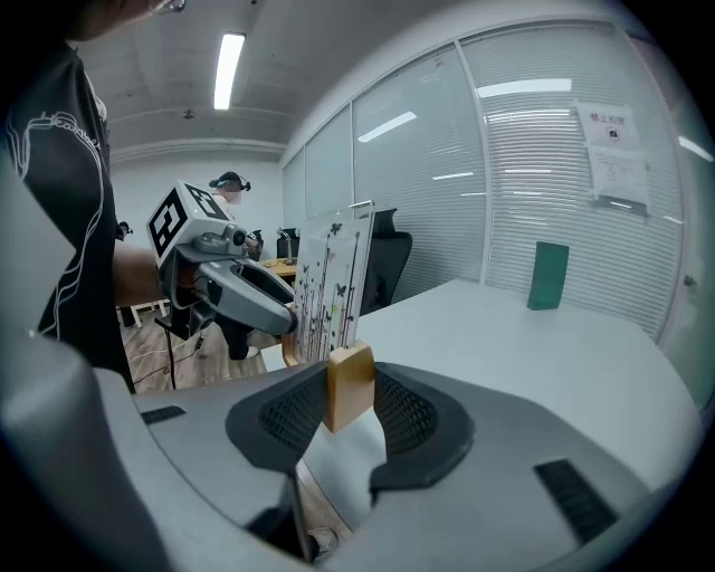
What's the depth of the card at (334, 284) in this frame? Answer in a sentence.
Answer:
The distance from the camera to the card at (334, 284) is 0.105 metres.
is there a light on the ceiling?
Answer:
yes, there is
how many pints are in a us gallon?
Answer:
there are 8 pints in a us gallon.
Length of the straight line joining point (255, 200) and the card at (334, 284)? Answer in a sentence.
Answer:
As the crow flies, point (255, 200) to the card at (334, 284) is 3.767 metres.
depth from camera for point (201, 255)
Answer in a sentence.
Answer:
Point (201, 255) appears at a camera distance of 0.129 metres.
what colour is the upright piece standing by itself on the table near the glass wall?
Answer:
it's dark green.
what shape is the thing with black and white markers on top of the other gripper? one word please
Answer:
cube
